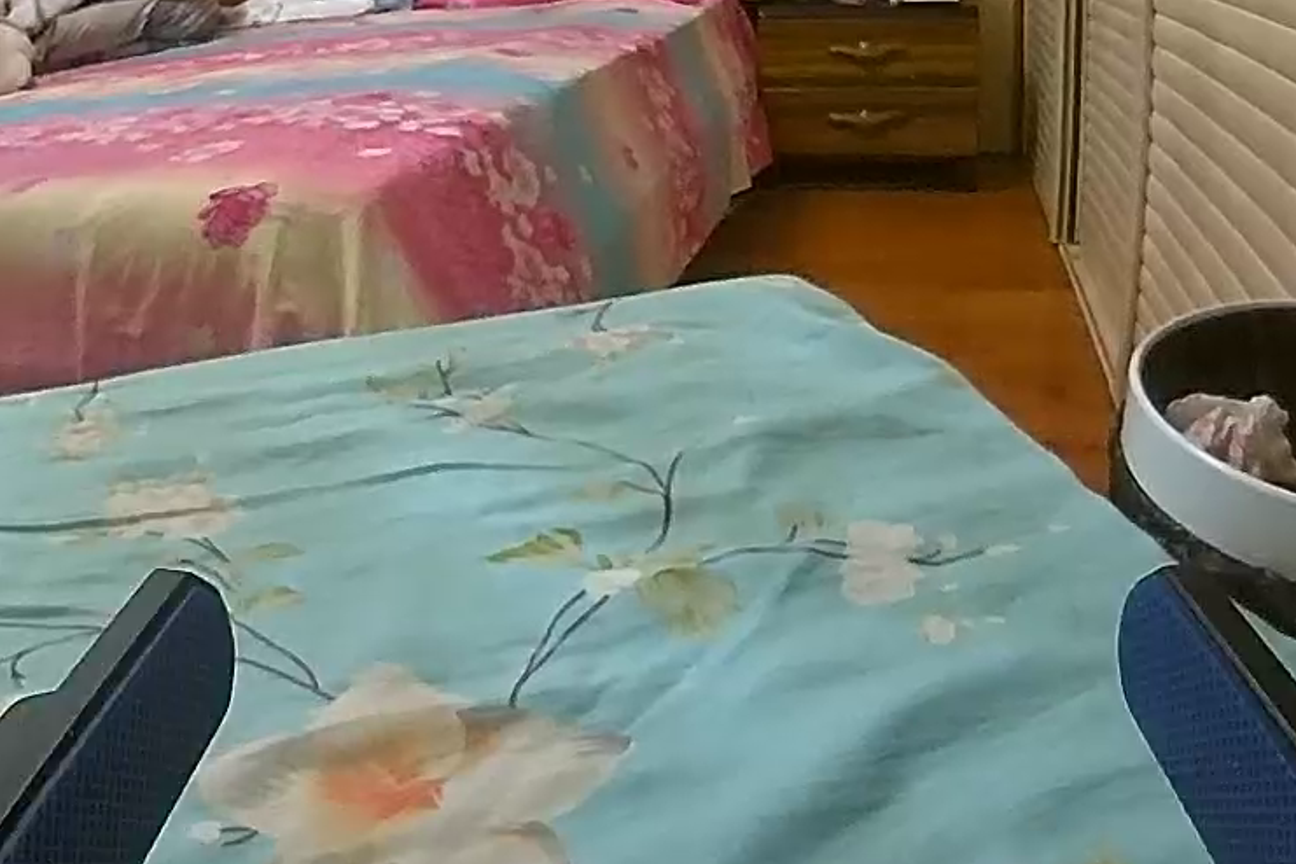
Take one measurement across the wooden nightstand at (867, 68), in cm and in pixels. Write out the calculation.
Real span ≈ 33.9 cm
Opposite edges: (866, 161), (869, 7)
Span in the image = √((869 - 866)² + (161 - 7)²) = 154 px
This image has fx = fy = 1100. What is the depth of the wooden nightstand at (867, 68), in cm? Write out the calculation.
Distance from the camera = focal length · real span / span in the image = 1100 · 33.9 / 154 = 242.1 cm
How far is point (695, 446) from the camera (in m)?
0.415
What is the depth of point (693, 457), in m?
0.409
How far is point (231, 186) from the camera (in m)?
0.845
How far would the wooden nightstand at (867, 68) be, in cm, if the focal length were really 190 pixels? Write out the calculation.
Distance from the camera = focal length · real span / span in the image = 190 · 33.9 / 154 = 41.8 cm
